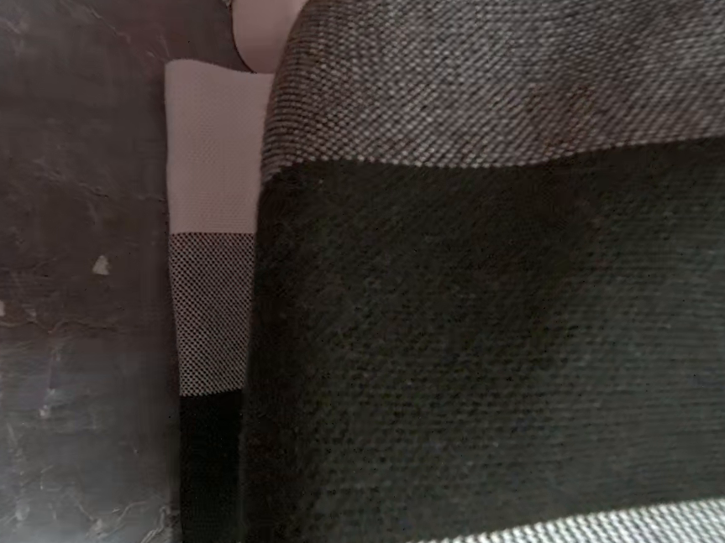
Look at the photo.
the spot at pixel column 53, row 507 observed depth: 0.21 m.
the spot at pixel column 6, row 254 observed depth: 0.20 m.
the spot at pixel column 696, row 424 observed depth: 0.12 m.
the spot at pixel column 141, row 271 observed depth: 0.25 m.
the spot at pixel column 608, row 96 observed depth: 0.14 m.
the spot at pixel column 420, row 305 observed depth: 0.11 m.
